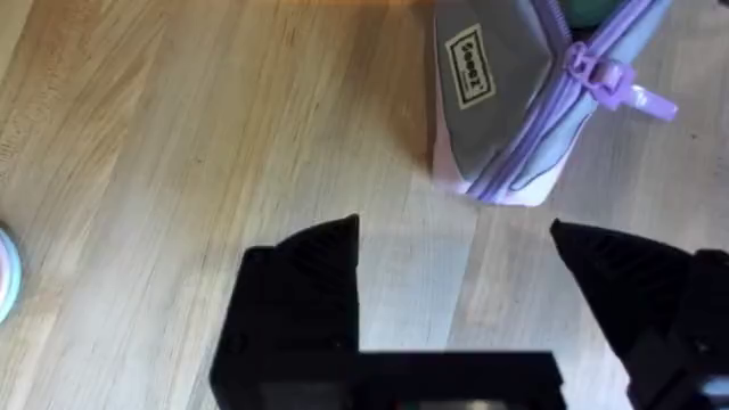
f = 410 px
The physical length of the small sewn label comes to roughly 0.040 m.
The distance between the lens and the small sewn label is 0.225 m.
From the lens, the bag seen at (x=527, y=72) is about 0.193 m away.
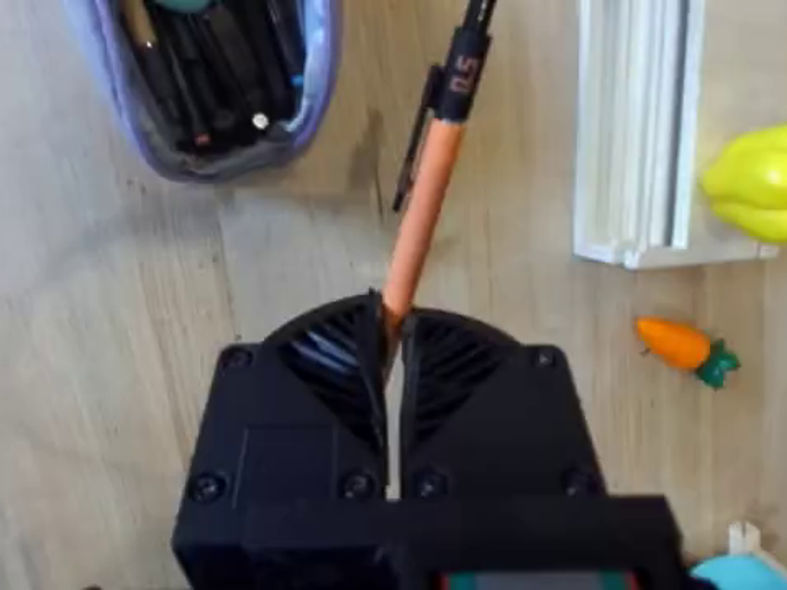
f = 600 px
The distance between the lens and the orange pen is 0.162 m.
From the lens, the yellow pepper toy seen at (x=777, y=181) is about 0.291 m away.
